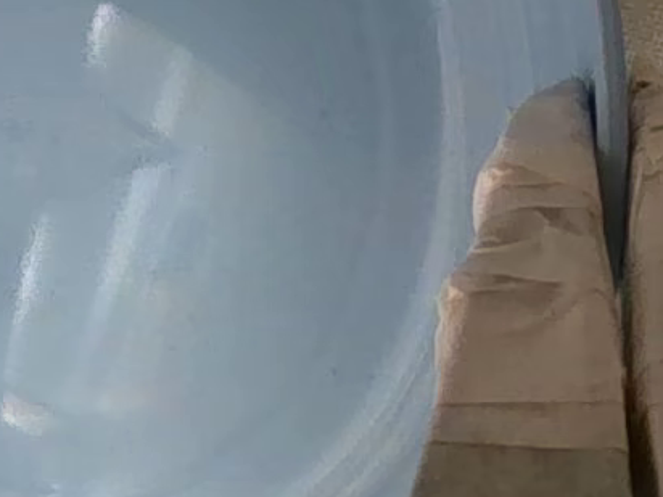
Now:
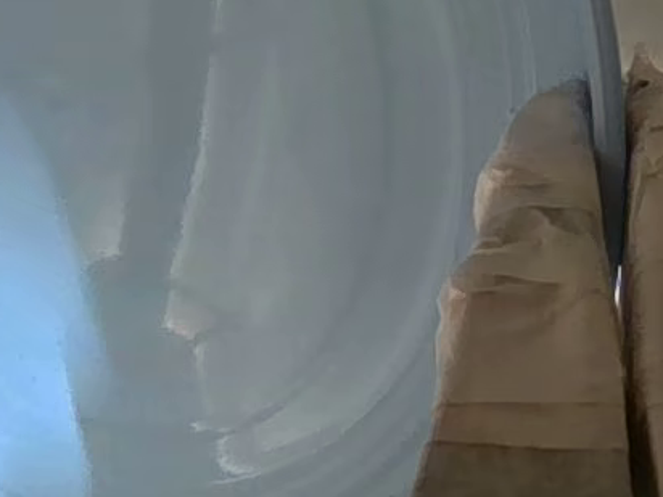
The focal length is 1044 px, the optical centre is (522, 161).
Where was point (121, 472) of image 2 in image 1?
out of view
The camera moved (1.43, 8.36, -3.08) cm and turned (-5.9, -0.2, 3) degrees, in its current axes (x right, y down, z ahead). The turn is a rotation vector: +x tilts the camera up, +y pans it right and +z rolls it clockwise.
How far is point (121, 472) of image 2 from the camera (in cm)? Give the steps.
Same point in image 1: out of view, so can't triangulate
Depth by eye ≈ 19.9 cm
